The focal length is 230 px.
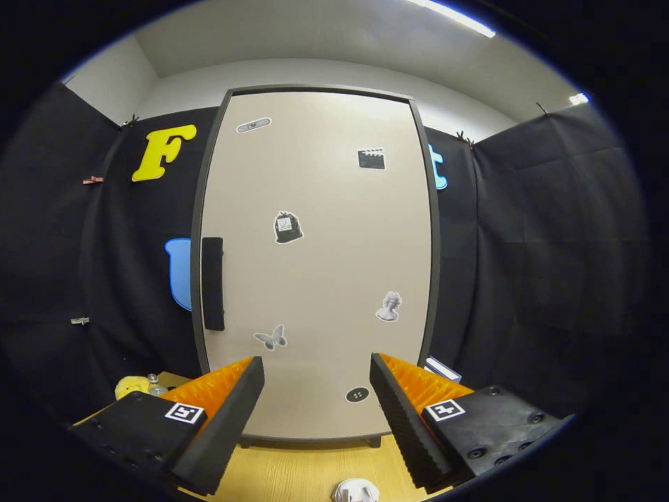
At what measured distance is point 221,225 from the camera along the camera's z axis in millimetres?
303

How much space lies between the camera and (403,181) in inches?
13.65

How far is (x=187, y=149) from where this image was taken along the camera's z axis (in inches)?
29.25

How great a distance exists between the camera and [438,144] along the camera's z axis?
999 mm

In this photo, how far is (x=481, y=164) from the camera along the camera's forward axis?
99.3 cm

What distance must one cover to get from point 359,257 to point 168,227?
76.6 cm

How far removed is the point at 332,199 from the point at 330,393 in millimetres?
352

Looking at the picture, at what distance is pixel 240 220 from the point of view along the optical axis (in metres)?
0.307

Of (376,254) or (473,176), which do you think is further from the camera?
(473,176)

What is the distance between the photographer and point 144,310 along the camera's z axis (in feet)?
2.107

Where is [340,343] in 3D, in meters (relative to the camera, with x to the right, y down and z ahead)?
(0.010, 0.156, 0.318)

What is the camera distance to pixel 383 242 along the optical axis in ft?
1.100

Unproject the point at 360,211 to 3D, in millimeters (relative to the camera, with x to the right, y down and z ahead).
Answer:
(39, -67, 332)

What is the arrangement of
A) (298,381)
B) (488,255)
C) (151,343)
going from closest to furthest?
(298,381), (151,343), (488,255)

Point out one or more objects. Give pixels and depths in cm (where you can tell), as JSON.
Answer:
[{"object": "cabinet door", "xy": [319, 265], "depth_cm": 31.9}, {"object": "wooden table", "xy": [298, 476]}, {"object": "dark vertical handle", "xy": [212, 283], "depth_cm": 28.3}]

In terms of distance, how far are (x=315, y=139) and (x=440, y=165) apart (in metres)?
0.904

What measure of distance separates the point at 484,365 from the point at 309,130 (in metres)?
1.256

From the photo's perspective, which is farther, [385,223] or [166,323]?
[166,323]
